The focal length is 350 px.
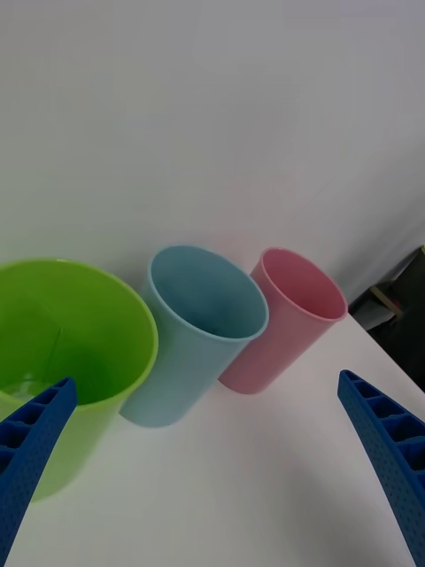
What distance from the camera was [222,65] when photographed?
1.348ft

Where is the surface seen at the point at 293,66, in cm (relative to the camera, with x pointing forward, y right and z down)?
(47.1, 11.2, -29.8)

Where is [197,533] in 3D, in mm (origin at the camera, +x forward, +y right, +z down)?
(431, -18, 311)

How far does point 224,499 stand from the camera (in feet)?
1.57

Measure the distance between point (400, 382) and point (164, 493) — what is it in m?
0.70

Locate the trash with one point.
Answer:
(26, 386)

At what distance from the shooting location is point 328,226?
846mm

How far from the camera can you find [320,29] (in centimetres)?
45.5

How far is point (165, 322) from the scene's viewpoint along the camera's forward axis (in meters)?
0.38

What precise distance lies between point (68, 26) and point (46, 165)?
0.13m

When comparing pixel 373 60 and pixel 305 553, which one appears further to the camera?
pixel 373 60

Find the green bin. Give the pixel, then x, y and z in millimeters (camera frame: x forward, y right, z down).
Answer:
(80, 353), at (433, -163, 85)

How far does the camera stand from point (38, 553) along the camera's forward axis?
355 mm

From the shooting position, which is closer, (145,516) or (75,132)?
(75,132)

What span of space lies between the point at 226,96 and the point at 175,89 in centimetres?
7.6

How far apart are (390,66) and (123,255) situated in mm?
547

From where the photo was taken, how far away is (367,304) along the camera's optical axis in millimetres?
1647

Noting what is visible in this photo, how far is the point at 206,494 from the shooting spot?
1.550ft

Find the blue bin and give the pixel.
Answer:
[199,329]

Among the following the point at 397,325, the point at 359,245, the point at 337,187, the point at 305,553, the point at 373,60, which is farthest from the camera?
the point at 397,325
